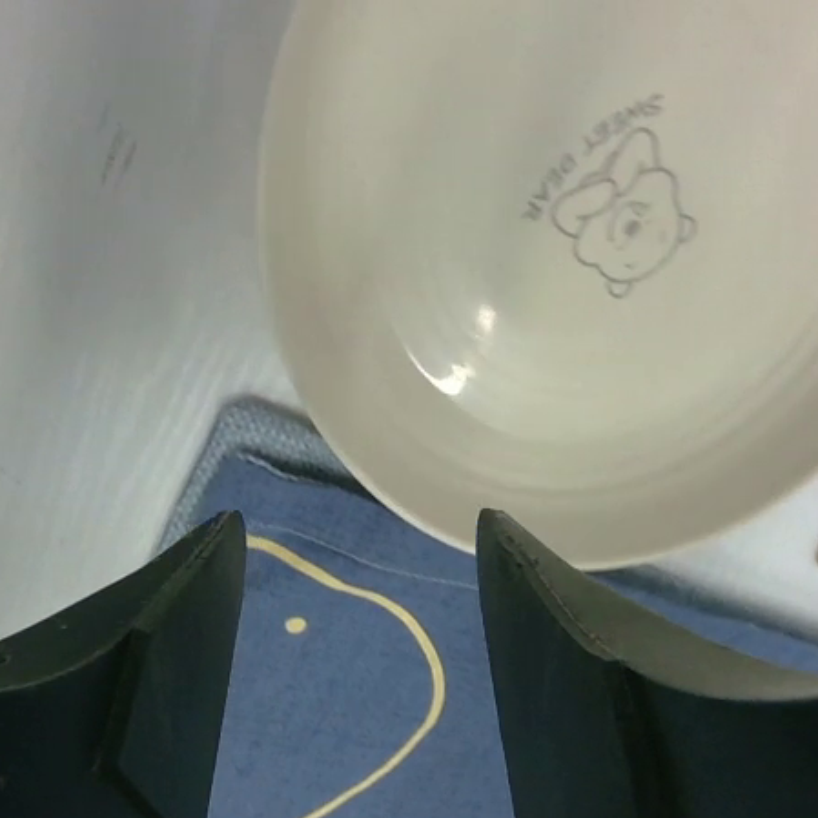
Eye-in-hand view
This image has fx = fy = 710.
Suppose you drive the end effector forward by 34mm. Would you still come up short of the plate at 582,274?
yes

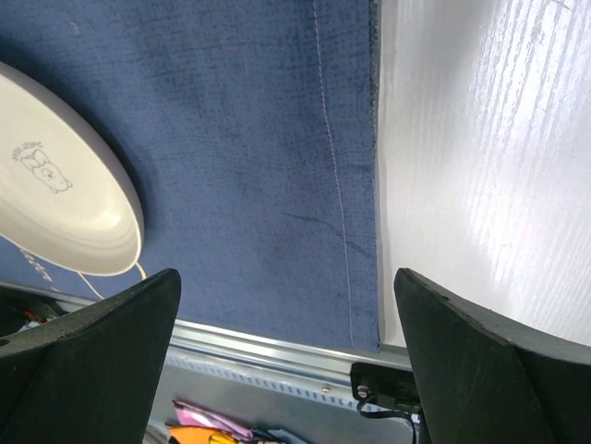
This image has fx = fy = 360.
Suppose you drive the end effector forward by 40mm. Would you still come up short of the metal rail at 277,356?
yes

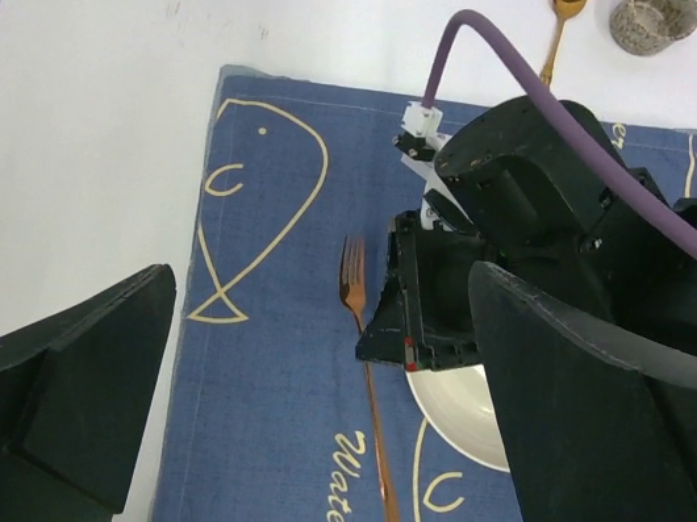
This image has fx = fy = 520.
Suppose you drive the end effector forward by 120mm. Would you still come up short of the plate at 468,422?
no

